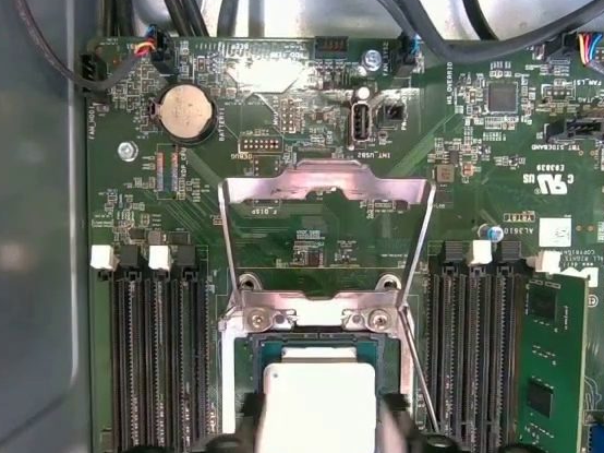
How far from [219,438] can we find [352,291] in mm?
76

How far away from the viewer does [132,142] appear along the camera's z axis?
6.62 inches

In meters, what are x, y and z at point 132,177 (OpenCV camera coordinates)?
(-0.066, -0.019, 0.169)

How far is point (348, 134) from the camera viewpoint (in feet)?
0.558

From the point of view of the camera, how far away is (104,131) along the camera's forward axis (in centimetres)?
16.9

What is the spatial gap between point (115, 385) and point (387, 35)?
0.180m

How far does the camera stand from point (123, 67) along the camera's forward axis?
0.153 m

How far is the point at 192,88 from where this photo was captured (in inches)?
6.44

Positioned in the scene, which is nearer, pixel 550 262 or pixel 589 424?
pixel 550 262

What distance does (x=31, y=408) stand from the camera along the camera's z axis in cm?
13.6

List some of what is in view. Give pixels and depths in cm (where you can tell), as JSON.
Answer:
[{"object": "thin wire locking lever", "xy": [420, 369]}, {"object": "cpu cover", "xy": [327, 178], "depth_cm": 17.0}]

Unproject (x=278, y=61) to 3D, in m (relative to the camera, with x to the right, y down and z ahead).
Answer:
(-0.009, -0.064, 0.170)

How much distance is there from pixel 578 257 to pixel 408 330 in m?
0.075

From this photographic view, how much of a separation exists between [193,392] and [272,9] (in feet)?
0.525

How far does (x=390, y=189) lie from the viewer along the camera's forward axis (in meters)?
0.170

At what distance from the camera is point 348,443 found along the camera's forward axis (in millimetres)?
161
